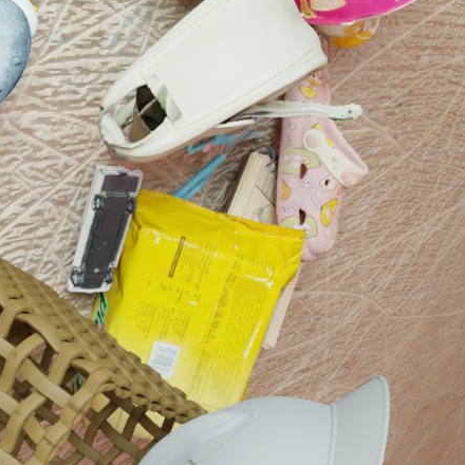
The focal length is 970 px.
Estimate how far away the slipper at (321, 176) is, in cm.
95.0
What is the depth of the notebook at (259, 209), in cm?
99.9
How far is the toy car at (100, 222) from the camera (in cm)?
79.4
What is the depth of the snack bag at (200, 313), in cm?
84.9
